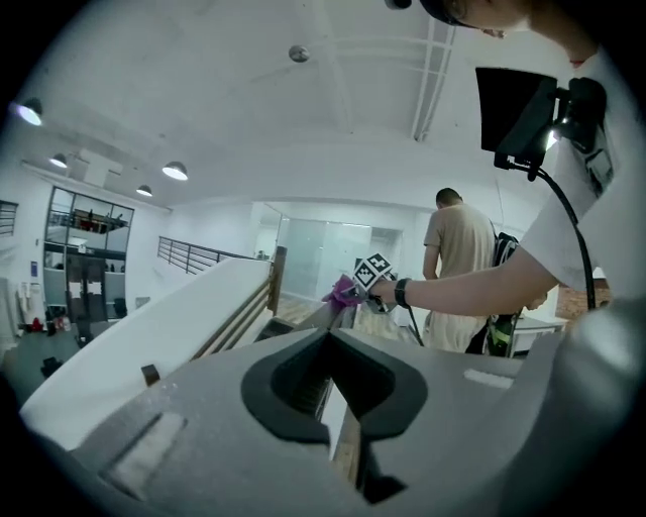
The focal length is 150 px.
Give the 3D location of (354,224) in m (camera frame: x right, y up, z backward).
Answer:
(0.798, 0.759, -3.910)

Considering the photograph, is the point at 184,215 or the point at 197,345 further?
the point at 184,215

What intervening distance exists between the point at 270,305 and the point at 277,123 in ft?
11.19

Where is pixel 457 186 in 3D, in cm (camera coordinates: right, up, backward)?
(195.9, 98.9, -170.2)

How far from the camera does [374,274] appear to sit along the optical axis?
37.1cm

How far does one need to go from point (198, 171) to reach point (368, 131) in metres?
4.60

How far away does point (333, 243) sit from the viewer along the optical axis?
13.684ft

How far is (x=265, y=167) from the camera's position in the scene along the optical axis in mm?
2617

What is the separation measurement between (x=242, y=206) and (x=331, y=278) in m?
2.84

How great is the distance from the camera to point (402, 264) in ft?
10.83

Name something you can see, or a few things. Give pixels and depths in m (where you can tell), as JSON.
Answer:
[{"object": "cloth", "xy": [338, 292], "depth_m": 0.540}, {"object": "beige shirt", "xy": [459, 263]}]

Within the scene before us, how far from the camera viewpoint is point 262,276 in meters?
2.25

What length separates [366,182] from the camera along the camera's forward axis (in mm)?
2085

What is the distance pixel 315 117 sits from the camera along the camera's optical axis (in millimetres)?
2133

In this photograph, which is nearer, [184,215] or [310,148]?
[310,148]

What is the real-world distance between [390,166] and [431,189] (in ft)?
2.29

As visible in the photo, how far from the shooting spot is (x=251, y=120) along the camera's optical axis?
218.8cm

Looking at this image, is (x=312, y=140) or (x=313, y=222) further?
(x=313, y=222)
